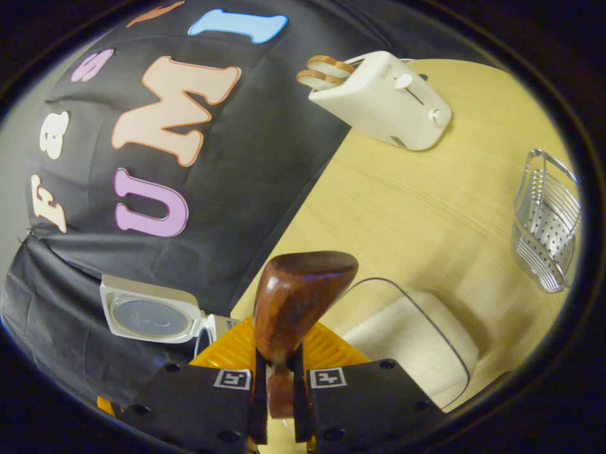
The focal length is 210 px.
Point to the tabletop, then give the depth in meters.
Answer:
(424,189), 0.260 meters

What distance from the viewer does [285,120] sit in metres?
0.506

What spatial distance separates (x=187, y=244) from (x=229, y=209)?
22.7 cm

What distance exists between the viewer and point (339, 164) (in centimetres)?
47.3

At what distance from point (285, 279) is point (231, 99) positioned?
0.585m

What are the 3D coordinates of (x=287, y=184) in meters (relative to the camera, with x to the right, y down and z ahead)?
(-0.047, -0.153, 0.628)

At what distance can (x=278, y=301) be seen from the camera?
0.218ft

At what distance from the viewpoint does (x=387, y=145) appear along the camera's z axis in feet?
1.148

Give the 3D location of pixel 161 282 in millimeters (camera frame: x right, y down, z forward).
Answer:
(-619, 278, 703)

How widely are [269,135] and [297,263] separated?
1.833ft

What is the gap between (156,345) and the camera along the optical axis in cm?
62.5

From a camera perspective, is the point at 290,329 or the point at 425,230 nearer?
the point at 290,329

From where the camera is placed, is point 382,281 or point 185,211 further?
point 185,211

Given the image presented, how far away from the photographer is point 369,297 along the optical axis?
0.914ft

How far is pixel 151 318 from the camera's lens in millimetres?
321

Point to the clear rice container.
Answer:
[411,340]

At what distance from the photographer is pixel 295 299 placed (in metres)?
0.065

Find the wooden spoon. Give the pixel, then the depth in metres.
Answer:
(295,302), 0.066 metres

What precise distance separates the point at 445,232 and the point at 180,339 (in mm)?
660

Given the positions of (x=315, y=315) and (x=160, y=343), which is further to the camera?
(x=160, y=343)
